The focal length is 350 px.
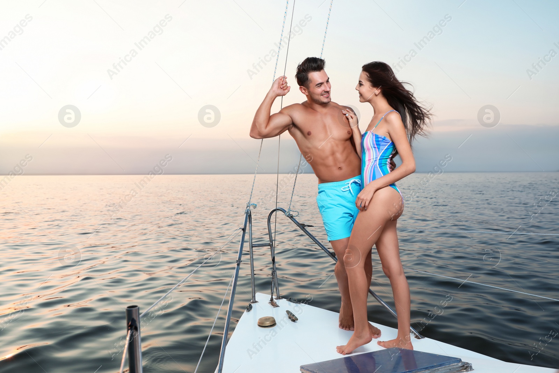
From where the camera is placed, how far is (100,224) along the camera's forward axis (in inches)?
479

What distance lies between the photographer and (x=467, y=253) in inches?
266

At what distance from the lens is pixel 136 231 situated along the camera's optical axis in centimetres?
1035

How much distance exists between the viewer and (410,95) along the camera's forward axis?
7.30 feet

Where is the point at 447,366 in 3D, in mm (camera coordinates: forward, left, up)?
(1535, -728, -779)

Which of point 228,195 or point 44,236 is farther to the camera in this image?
point 228,195

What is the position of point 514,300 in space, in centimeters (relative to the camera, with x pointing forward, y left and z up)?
(439, -291, -141)

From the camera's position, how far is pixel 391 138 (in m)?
2.18

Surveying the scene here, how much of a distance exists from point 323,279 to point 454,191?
22.0 m

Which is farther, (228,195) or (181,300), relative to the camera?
(228,195)

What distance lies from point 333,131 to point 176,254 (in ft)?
18.3

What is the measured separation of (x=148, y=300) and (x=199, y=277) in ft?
3.57

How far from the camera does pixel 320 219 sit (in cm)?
1029

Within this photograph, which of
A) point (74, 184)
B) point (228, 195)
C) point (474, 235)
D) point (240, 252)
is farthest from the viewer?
point (74, 184)

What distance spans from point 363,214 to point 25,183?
66.9 m

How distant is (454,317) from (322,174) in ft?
8.67

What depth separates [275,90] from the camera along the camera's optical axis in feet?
7.87

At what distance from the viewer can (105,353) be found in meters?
3.35

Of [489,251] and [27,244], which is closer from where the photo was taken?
[489,251]

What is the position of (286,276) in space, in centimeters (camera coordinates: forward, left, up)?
(557, -11, -142)

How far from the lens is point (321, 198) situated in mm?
2529

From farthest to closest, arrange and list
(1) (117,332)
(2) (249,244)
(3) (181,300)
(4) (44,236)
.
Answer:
(4) (44,236) → (3) (181,300) → (1) (117,332) → (2) (249,244)

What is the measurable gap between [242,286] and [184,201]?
15159mm
